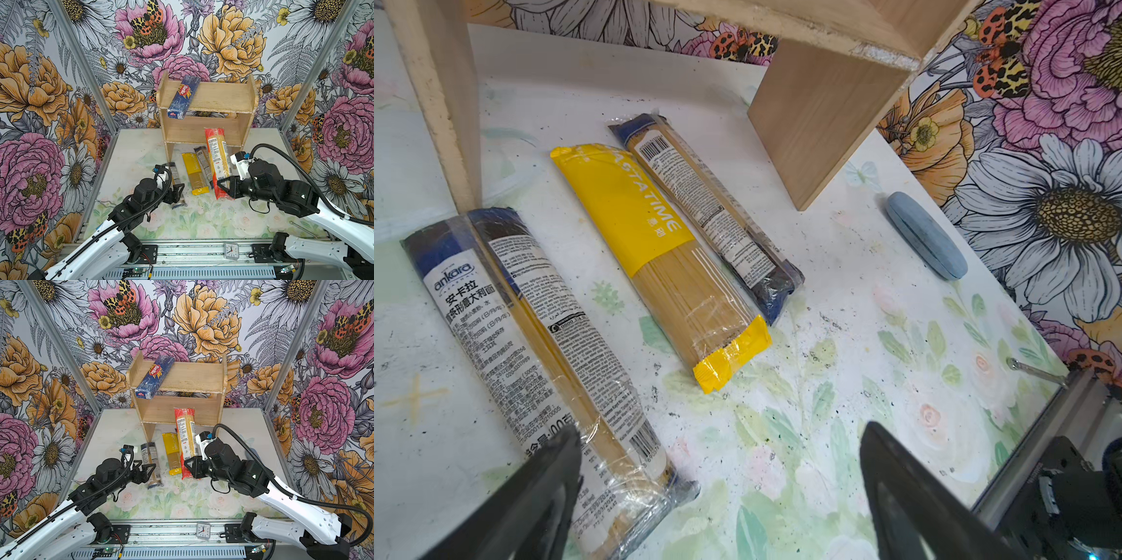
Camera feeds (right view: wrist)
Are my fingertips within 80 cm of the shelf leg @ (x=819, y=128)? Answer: Yes
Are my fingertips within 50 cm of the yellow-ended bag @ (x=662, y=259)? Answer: Yes
